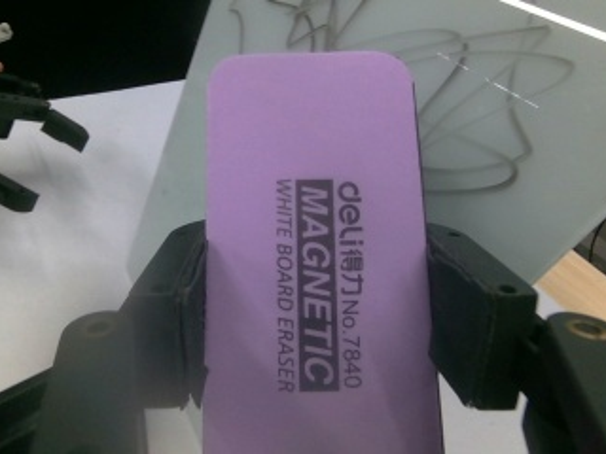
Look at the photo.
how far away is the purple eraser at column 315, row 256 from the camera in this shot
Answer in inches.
Approximately 3.5 in.
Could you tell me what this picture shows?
A dark gripper holds a purple block-shaped item over a pale, glossy surface with grey scribbles on it.
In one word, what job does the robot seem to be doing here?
Erasing
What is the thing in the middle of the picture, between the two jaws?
It is a purple magnetic whiteboard eraser.
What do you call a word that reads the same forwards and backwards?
A palindrome
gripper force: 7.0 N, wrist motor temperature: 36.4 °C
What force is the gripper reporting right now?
The gripper force is 7.0 N.
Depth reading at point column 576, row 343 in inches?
About 2.6 in.
